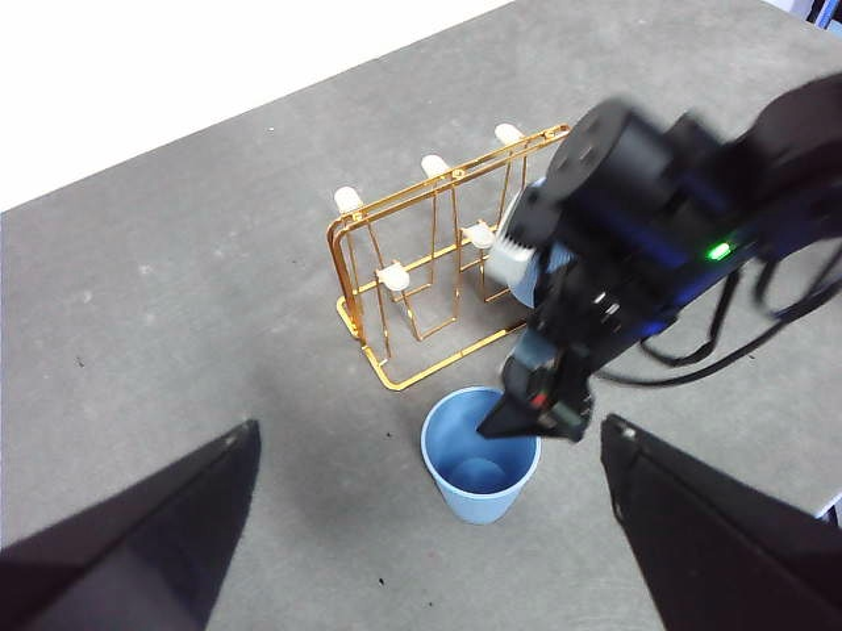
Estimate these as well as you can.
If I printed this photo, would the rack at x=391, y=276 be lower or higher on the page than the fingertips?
Higher.
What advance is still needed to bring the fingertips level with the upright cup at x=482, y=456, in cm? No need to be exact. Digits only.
32
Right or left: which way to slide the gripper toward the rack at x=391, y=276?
left
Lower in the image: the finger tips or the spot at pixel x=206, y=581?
The spot at pixel x=206, y=581.
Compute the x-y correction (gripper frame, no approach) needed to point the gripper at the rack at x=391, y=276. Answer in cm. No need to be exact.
left: 3, down: 6
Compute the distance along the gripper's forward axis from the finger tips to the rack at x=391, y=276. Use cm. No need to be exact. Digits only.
32
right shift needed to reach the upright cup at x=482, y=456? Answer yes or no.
Yes.
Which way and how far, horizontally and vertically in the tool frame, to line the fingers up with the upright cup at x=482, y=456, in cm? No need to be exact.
right: 4, down: 22
